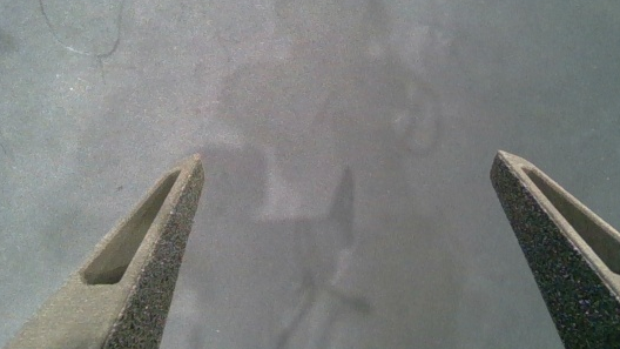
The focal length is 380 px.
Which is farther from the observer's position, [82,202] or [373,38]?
[373,38]

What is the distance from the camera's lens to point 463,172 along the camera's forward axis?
0.301 m

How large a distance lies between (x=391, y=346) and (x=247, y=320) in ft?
0.388

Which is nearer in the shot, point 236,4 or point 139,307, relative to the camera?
point 139,307

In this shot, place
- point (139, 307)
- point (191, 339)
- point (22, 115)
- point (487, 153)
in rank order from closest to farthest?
point (139, 307), point (22, 115), point (191, 339), point (487, 153)

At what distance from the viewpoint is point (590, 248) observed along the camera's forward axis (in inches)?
3.23

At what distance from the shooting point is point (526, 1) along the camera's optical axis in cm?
30.0

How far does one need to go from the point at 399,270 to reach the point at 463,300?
0.213 feet

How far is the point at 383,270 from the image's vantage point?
11.55 inches

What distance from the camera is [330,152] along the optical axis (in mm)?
277

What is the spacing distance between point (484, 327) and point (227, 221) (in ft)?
0.767

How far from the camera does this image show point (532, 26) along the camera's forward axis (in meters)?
0.303

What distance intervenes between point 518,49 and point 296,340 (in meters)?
0.286

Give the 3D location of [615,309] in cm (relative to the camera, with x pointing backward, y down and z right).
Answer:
(-7.1, 2.6, 5.9)

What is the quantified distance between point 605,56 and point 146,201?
15.10 inches

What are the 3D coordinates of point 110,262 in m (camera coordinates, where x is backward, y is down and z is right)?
(-0.083, 0.019, -0.043)

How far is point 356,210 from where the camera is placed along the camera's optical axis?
285 millimetres

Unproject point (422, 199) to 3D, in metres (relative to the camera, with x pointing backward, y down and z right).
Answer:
(-0.295, 0.019, 0.087)

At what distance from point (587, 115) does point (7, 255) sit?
1.466 feet

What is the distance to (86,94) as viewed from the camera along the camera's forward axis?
24.0 cm

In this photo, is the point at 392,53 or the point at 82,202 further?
the point at 392,53

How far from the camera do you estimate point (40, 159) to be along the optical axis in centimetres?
23.8

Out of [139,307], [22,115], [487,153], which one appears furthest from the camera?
[487,153]
